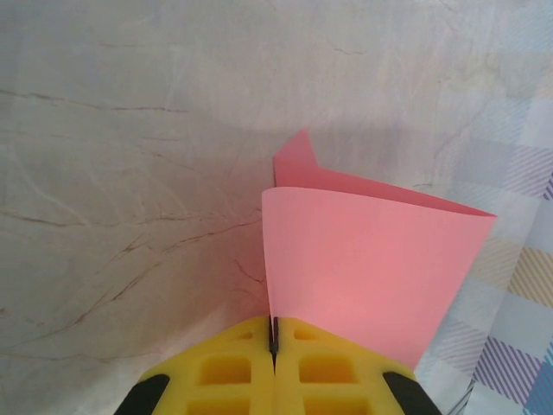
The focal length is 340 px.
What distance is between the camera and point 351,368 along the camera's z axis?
6.7 centimetres

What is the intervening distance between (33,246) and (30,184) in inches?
0.49

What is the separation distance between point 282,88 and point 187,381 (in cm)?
7.7

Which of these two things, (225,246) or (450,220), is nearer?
(225,246)

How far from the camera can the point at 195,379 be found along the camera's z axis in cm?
6.3

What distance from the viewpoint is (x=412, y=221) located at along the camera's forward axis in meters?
0.117

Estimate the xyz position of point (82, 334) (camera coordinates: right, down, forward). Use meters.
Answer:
(-0.043, 0.029, 0.077)

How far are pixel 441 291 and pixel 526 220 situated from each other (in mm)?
481

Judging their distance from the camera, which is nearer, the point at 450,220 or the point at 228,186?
the point at 228,186

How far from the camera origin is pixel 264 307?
12.1 centimetres

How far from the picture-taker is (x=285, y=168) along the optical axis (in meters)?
0.107

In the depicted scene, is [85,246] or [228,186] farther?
[228,186]

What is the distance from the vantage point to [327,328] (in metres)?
0.123

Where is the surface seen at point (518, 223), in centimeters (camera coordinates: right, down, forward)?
(32.9, 2.0, 44.9)

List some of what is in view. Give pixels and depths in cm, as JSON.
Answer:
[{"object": "sheet", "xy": [363, 260], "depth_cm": 11.7}]

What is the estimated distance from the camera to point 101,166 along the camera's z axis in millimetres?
69

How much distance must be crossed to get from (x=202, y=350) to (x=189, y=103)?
0.182ft

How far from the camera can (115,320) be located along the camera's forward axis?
82mm
